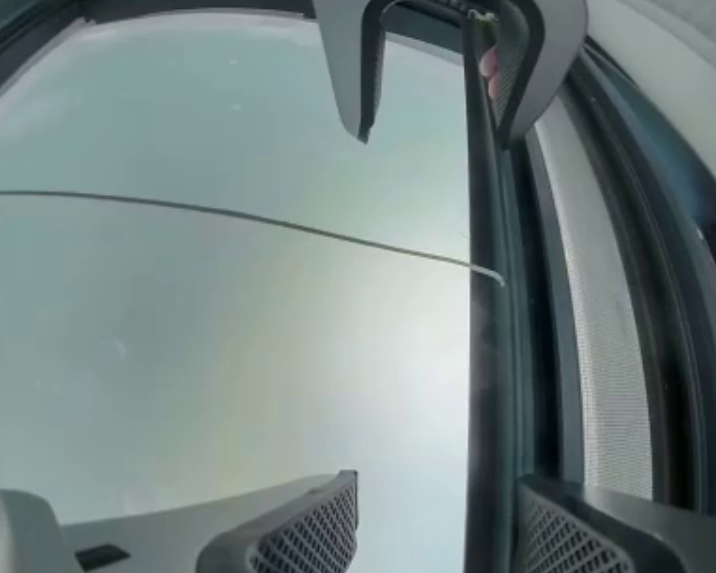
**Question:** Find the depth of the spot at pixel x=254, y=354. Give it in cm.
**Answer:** Close to 15.3 cm.

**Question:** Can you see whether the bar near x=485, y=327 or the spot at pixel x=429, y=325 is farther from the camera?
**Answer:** The spot at pixel x=429, y=325, by depth.

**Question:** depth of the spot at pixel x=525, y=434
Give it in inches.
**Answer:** Maybe 3.3 in.

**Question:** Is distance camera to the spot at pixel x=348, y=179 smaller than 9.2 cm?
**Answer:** No.

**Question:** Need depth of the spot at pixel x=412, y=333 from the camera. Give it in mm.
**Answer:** Maybe 169 mm.

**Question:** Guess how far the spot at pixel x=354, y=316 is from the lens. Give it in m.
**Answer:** That's 0.169 m.

